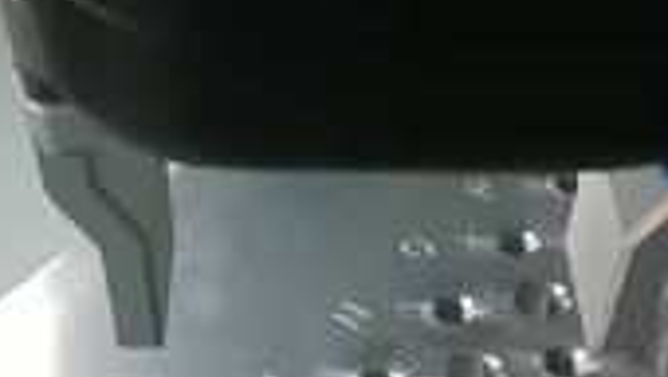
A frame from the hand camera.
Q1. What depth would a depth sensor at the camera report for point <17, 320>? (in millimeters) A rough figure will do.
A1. 192mm

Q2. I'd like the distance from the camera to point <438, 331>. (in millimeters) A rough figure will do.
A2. 188mm

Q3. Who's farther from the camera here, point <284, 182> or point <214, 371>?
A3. Point <284, 182>

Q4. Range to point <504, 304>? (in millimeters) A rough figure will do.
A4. 192mm

